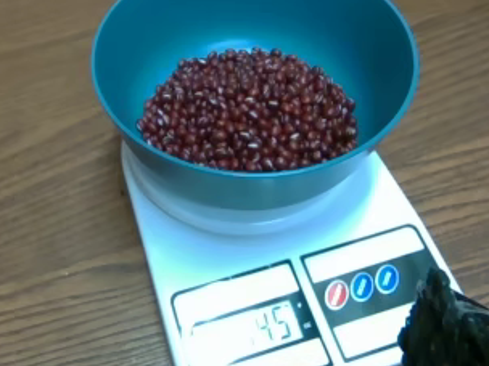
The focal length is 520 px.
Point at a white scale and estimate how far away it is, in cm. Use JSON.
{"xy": [285, 283], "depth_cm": 27.6}
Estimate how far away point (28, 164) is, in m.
0.367
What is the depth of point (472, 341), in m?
0.080
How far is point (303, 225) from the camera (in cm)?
29.3
